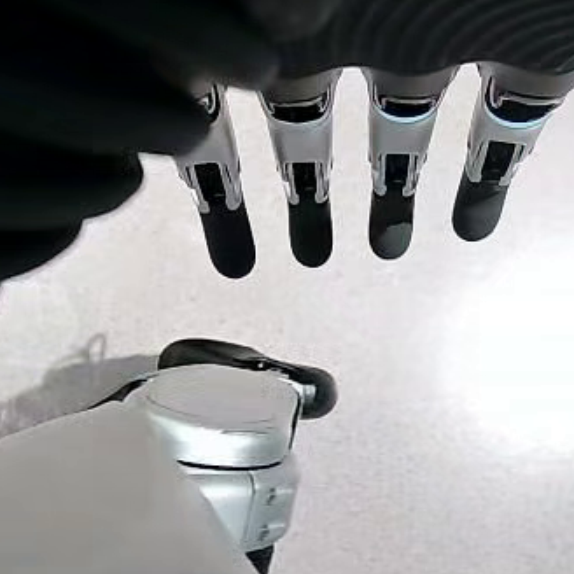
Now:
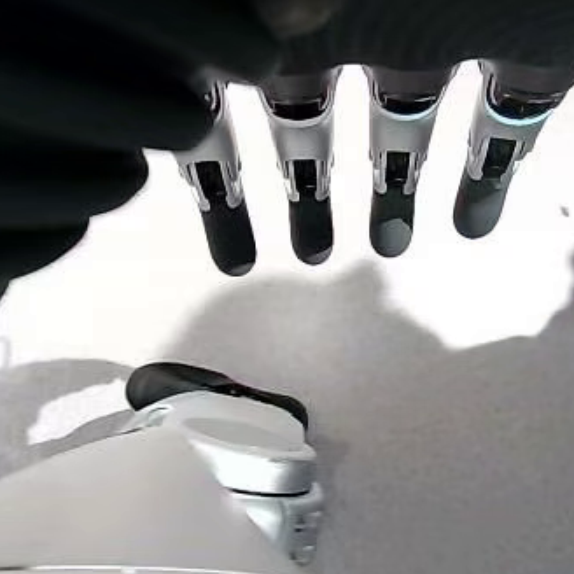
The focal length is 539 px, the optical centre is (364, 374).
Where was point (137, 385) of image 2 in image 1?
[169, 359]
